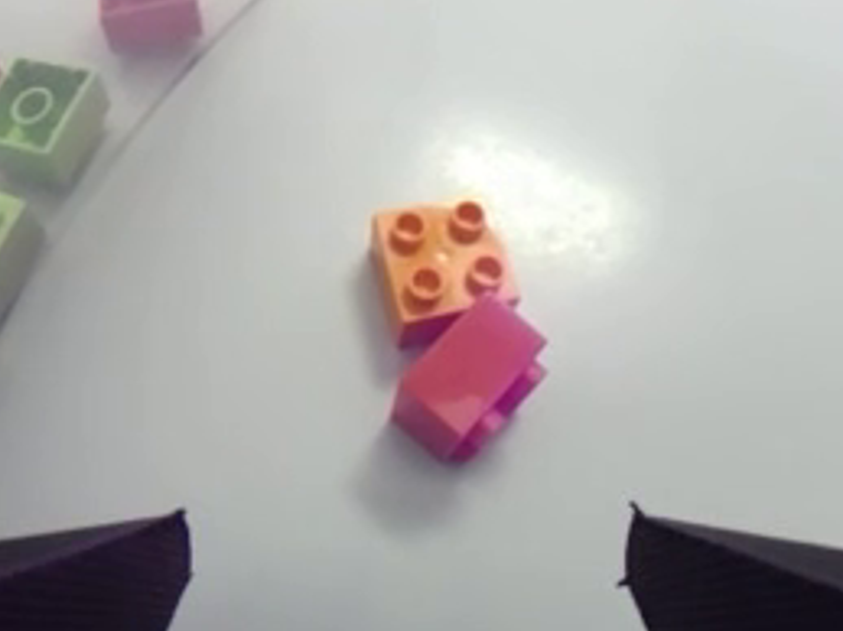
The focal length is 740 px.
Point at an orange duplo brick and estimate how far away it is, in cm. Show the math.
Position in the image: (441, 255)
Opposite edges: (380, 285), (501, 245)
Size in pixels = √((501 − 380)² + (285 − 245)²) = 127 px
Actual size ≈ 3.3 cm
Distance = focal length × actual size / size in pixels = 740 × 3.3 / 127 = 19.2 cm
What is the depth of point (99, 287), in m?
0.20
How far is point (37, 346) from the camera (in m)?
0.19
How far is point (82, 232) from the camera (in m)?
0.20
